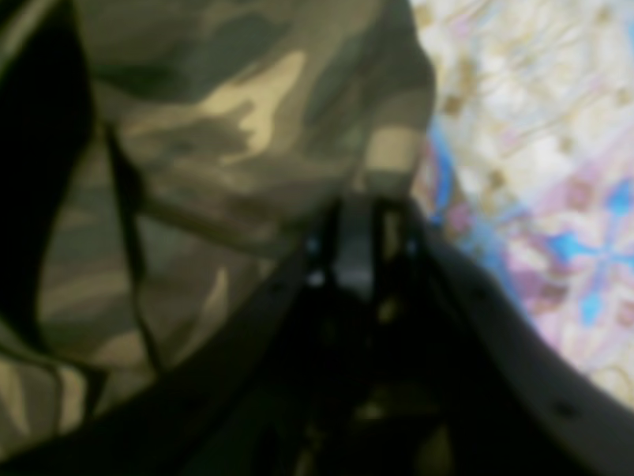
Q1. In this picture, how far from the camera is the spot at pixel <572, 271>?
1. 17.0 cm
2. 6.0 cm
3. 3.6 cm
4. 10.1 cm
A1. 1

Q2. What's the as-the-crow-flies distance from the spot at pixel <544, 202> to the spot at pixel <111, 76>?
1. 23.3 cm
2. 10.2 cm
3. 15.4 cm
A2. 3

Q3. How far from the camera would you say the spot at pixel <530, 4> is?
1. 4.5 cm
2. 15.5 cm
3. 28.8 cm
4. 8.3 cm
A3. 2

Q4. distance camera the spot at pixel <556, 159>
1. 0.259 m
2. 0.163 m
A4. 2

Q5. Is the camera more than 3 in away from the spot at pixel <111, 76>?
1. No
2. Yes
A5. 2

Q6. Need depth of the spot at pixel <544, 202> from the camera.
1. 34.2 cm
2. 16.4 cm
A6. 2

